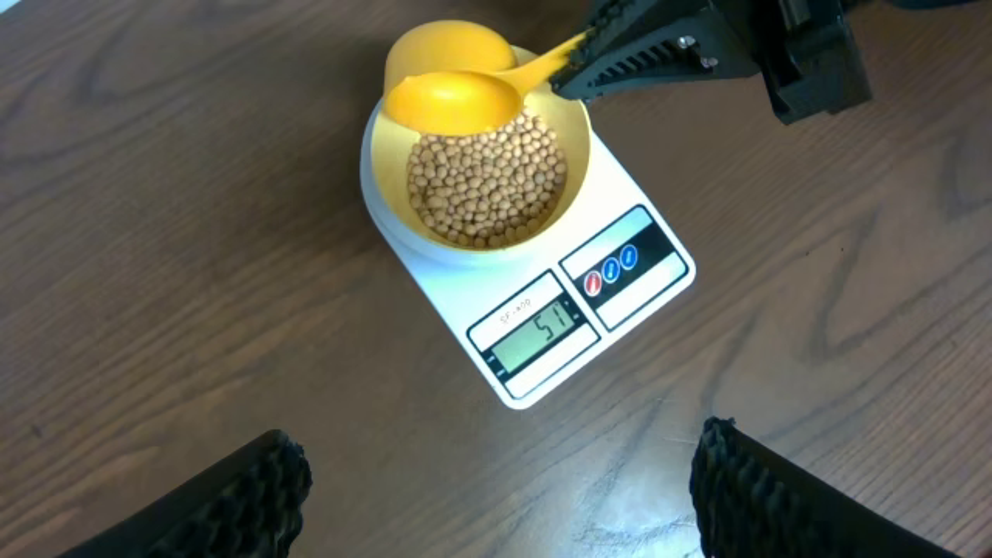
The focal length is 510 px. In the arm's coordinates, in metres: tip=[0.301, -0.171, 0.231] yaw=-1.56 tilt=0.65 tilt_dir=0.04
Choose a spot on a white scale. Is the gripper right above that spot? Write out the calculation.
White scale: pixel (535, 310)
Spot straight below the gripper: (504, 404)
Gap right in the image ~ 0.019 m
Gap up in the image ~ 0.058 m
Image right, in the arm's axes = (cos(yaw), sin(yaw)) = (cos(-1.56), sin(-1.56)) = (0.011, -1.000)
Image up, in the arm's axes = (-sin(yaw), cos(yaw)) = (1.000, 0.011)
Move = gap right * image right + gap up * image up = 0.019 * (0.011, -1.000) + 0.058 * (1.000, 0.011) = (0.058, -0.018) m
Target = tip + move = (0.301, -0.171) + (0.058, -0.018) = (0.359, -0.189) m
Distance to move = sqrt(0.058**2 + (-0.018)**2) = 0.061 m
Lined up (within 0.02 m)? 0.061 >= 0.02, so no
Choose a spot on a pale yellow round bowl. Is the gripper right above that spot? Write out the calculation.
Pale yellow round bowl: pixel (563, 113)
Spot straight below the gripper: (504, 404)
Gap right in the image ~ 0.033 m
Gap up in the image ~ 0.166 m
Image right, in the arm's axes = (cos(yaw), sin(yaw)) = (cos(-1.56), sin(-1.56)) = (0.011, -1.000)
Image up, in the arm's axes = (-sin(yaw), cos(yaw)) = (1.000, 0.011)
Move = gap right * image right + gap up * image up = 0.033 * (0.011, -1.000) + 0.166 * (1.000, 0.011) = (0.166, -0.031) m
Target = tip + move = (0.301, -0.171) + (0.166, -0.031) = (0.467, -0.202) m
Distance to move = sqrt(0.166**2 + (-0.031)**2) = 0.169 m
Lined up (within 0.02 m)? 0.169 >= 0.02, so no
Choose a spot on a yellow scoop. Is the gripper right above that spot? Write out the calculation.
Yellow scoop: pixel (456, 95)
Spot straight below the gripper: (504, 404)
Gap right in the image ~ -0.021 m
Gap up in the image ~ 0.141 m
Image right, in the arm's axes = (cos(yaw), sin(yaw)) = (cos(-1.56), sin(-1.56)) = (0.011, -1.000)
Image up, in the arm's axes = (-sin(yaw), cos(yaw)) = (1.000, 0.011)
Move = gap right * image right + gap up * image up = -0.021 * (0.011, -1.000) + 0.141 * (1.000, 0.011) = (0.141, 0.023) m
Target = tip + move = (0.301, -0.171) + (0.141, 0.023) = (0.442, -0.148) m
Distance to move = sqrt(0.141**2 + 0.023**2) = 0.143 m
Lined up (within 0.02 m)? 0.143 >= 0.02, so no
